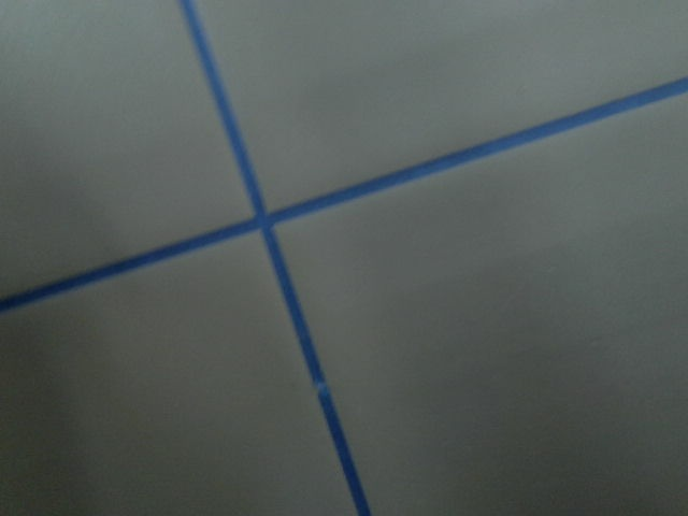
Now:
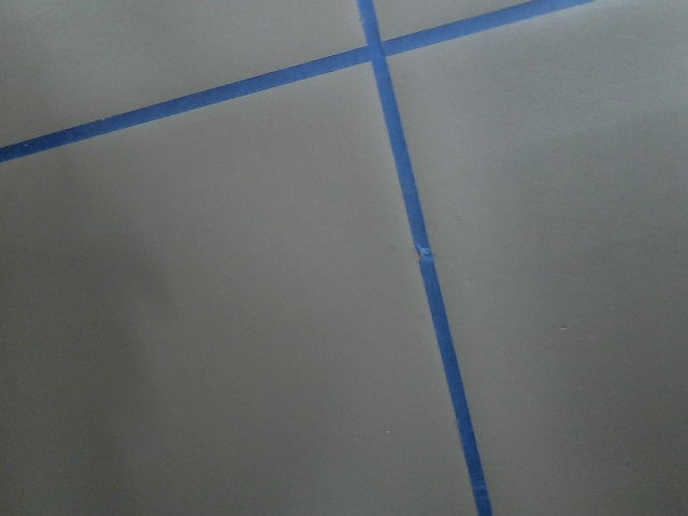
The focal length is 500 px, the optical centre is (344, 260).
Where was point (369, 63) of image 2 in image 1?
[258, 231]
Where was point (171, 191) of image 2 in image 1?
[99, 348]
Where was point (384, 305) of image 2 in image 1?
[291, 433]
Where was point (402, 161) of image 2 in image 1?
[295, 311]
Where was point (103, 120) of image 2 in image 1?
[35, 292]
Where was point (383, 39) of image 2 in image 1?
[267, 211]
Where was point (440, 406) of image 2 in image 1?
[347, 514]
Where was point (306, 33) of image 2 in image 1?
[202, 209]
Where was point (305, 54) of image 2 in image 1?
[203, 226]
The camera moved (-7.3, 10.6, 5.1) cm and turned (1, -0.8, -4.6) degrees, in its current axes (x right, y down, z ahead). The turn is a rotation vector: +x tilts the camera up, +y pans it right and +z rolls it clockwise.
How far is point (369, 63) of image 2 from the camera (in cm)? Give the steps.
Same point in image 1: (258, 231)
Lens distortion: small
Corrected for the turn = (258, 231) rotated by (-1, 0.8, 4.6) degrees = (267, 233)
Parallax in y = 233 − 63 = 170 px
Pixels from centre = 233 − 260 = -27 px
Depth = (focal length × move down − pixels from centre × move ahead) / parallax = (500 × 10.6 − (-27) × 5.1) / 170 = (5300 − (-137.7)) / 170 = 5437.7 / 170 = 32.0 cm
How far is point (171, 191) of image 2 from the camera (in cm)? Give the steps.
Same point in image 1: (99, 348)
Lens distortion: small
Corrected for the turn = (99, 348) rotated by (-1, 0.8, 4.6) degrees = (100, 337)
Parallax in y = 337 − 191 = 146 px
Pixels from centre = 337 − 260 = 77 px
Depth = (focal length × move down − pixels from centre × move ahead) / parallax = (500 × 10.6 − 77 × 5.1) / 146 = (5300 − 392.7) / 146 = 4907.3 / 146 = 33.6 cm
